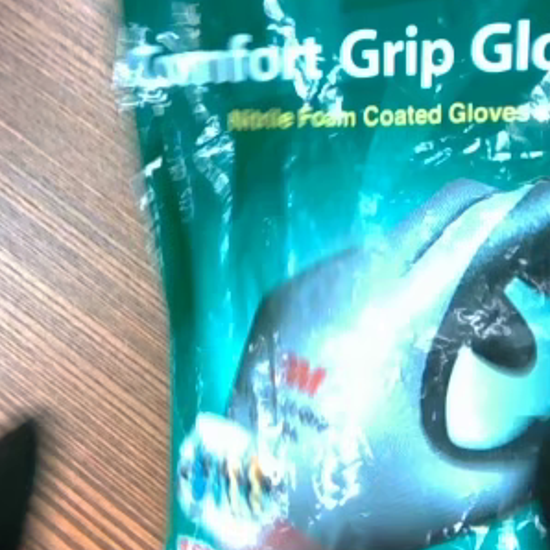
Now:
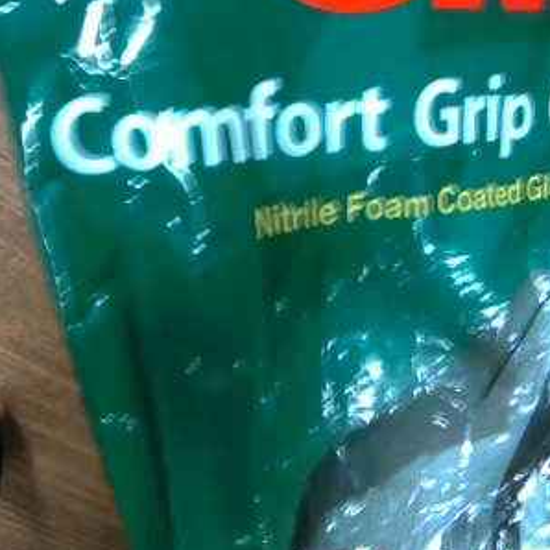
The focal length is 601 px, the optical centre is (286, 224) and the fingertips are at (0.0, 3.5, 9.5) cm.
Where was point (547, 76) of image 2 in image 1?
[466, 25]
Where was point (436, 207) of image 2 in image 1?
[362, 121]
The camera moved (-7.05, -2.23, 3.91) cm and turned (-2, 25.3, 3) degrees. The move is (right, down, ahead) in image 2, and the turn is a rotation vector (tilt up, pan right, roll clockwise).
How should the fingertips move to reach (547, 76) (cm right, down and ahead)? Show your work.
Match in image 1: (466, 25)
Lens distortion: small
With the camera's turn undone = (466, 25) rotated by (2, -25.3, -3) degrees = (184, 5)
Parallax in x = 184 − 547 = -363 px
Pixels from centre = 184 − 286 = -102 px
Depth = (focal length × move right − pixels from centre × move ahead) / parallax = (601 × (-7.05) − (-102) × 3.91) / (-363) = (-4237.05 − (-398.82)) / (-363) = -3838.23 / (-363) = 10.6 cm
Right of the camera = (x − centre x) × depth / focal length = (547 − 286) × 10.6 / 601 = 4.6 cm
Down from the camera = (y − centre y) × depth / focal length = (76 − 224) × 10.6 / 601 = -2.6 cm
Offset = (right, down, depth) − fingertips = (4.6, -2.6, 10.6) − (0.0, 3.5, 9.5) = (4.6, -6.1, 1.1) cm
Between the fingers? no
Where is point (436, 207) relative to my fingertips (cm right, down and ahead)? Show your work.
Match in image 1: (362, 121)
Lens distortion: small
With the camera's turn undone = (362, 121) rotated by (2, -25.3, -3) degrees = (83, 97)
Parallax in x = 83 − 436 = -353 px
Pixels from centre = 83 − 286 = -203 px
Depth = (focal length × move right − pixels from centre × move ahead) / parallax = (601 × (-7.05) − (-203) × 3.91) / (-353) = (-4237.05 − (-793.73)) / (-353) = -3443.32 / (-353) = 9.8 cm
Right of the camera = (x − centre x) × depth / focal length = (436 − 286) × 9.8 / 601 = 2.4 cm
Down from the camera = (y − centre y) × depth / focal length = (207 − 224) × 9.8 / 601 = -0.3 cm
Offset = (right, down, depth) − fingertips = (2.4, -0.3, 9.8) − (0.0, 3.5, 9.5) = (2.4, -3.8, 0.3) cm
Between the fingers? no
